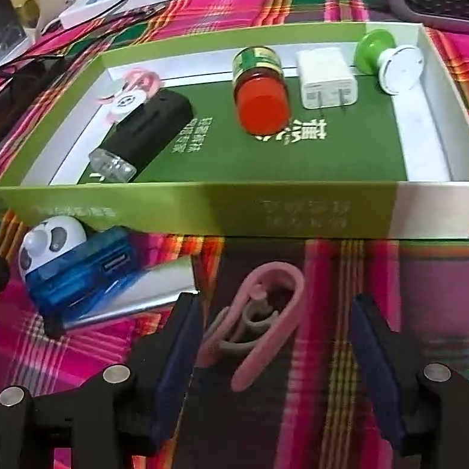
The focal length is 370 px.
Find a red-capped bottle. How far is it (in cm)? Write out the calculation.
Pixel: (261, 89)
Edge pixels: (233, 96), (286, 86)
Size in the image = sqrt((286 - 233)**2 + (96 - 86)**2) = 54 px
True size ~ 2.9 cm
Depth = focal length * true size / size in the image = 370 * 2.9 / 54 = 19.9 cm
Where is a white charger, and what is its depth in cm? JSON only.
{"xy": [327, 80], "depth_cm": 19.8}
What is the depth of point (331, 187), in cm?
12.9
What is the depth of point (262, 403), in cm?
11.8
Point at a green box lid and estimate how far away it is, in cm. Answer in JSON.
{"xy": [216, 215], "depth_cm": 15.2}
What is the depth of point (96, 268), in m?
0.143
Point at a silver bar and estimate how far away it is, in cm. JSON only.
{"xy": [150, 293], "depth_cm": 14.3}
